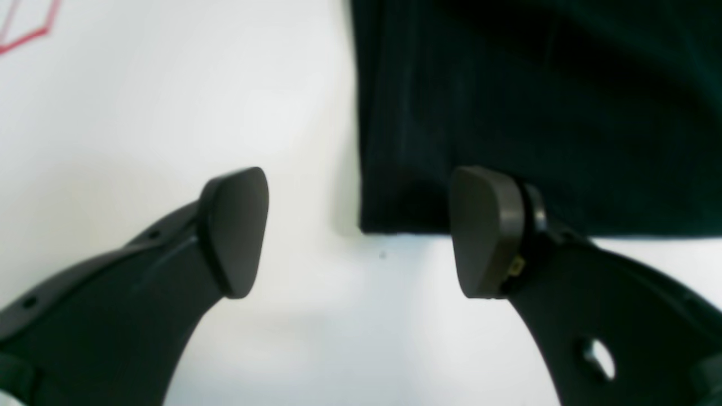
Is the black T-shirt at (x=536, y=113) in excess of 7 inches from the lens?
no
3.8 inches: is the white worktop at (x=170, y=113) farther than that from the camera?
yes
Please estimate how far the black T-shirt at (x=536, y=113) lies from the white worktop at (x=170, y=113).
around 7.6 inches
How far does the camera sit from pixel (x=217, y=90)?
around 6.8 inches
